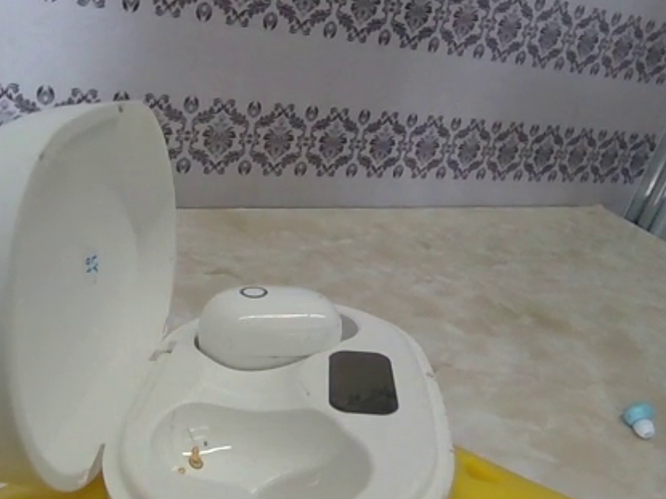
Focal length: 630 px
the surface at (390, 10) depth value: 58.9 cm
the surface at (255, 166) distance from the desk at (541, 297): 28.8 cm
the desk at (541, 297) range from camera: 58.8 cm
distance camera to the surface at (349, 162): 64.8 cm
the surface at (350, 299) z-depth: 50.4 cm
